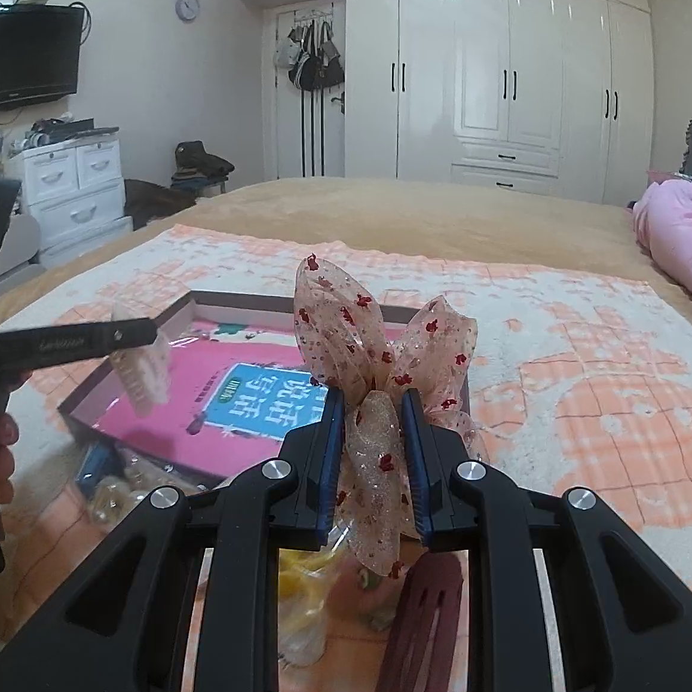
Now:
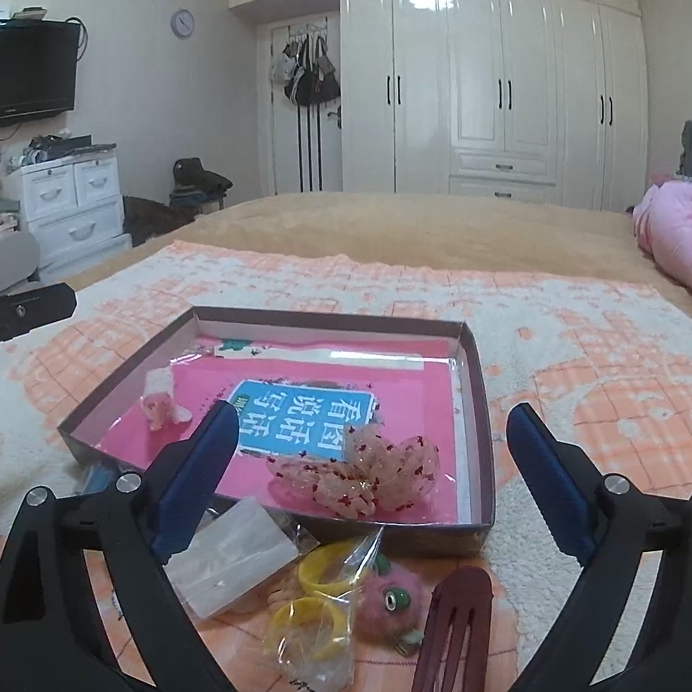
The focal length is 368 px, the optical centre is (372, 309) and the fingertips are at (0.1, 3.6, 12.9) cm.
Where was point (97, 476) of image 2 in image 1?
[95, 455]
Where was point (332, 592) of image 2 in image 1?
[309, 567]
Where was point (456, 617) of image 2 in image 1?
[426, 598]
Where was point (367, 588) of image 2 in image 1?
[342, 566]
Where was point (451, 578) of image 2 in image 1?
[423, 560]
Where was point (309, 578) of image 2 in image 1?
[290, 554]
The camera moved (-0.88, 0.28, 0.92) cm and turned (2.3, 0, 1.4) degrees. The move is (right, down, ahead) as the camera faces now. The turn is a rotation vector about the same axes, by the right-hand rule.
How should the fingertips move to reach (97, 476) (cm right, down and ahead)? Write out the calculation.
Match in image 1: (95, 455)
Lens distortion: too large to triangulate
Depth ≈ 16.7 cm
Right of the camera ≈ -17.6 cm
Down from the camera ≈ 10.7 cm
Offset = (right, down, depth) − fingertips = (-17.6, 10.7, 16.7) − (0.1, 3.6, 12.9) = (-17.7, 7.1, 3.8) cm
Between the fingers? no
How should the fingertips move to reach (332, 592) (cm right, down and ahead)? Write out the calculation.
Match in image 1: (309, 567)
Lens distortion: too large to triangulate
Depth ≈ 12.3 cm
Right of the camera ≈ -1.7 cm
Down from the camera ≈ 12.2 cm
Offset = (right, down, depth) − fingertips = (-1.7, 12.2, 12.3) − (0.1, 3.6, 12.9) = (-1.8, 8.6, -0.6) cm
Between the fingers? no
